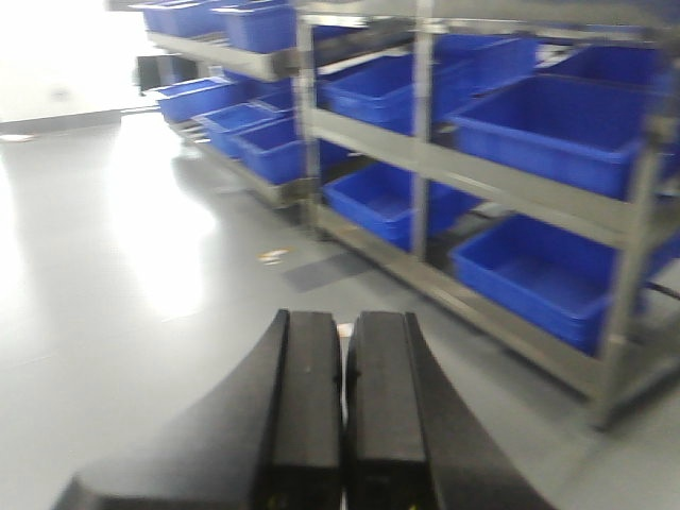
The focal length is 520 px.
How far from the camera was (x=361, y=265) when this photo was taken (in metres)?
2.236

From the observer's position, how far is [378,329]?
0.107 metres

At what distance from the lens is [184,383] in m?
1.428

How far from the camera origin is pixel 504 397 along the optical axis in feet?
4.708

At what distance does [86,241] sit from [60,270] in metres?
0.227

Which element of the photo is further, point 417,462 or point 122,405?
point 122,405

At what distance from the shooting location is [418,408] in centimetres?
8.5

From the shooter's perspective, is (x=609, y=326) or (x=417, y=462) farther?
(x=609, y=326)

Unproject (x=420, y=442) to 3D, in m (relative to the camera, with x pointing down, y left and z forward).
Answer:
(0.030, -0.013, 0.076)

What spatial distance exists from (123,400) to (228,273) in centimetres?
61.8

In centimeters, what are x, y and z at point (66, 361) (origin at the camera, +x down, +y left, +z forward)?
(37.0, 74.5, 151.7)

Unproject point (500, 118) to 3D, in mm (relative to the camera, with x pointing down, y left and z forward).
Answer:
(-345, -526, 1602)

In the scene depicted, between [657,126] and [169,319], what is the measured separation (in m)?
1.389

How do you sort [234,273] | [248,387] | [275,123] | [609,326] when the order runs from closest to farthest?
[248,387], [609,326], [234,273], [275,123]

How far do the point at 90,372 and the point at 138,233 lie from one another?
1058mm

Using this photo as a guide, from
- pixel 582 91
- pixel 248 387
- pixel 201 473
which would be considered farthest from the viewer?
pixel 582 91

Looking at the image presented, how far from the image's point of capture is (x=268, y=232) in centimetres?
234.2

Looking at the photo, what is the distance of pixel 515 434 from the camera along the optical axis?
129.5cm

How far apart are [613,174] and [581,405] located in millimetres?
722

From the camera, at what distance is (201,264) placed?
203.9cm

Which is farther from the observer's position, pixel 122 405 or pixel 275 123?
pixel 275 123

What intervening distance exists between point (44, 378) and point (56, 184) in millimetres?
1957

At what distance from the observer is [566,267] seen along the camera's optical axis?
1.810m
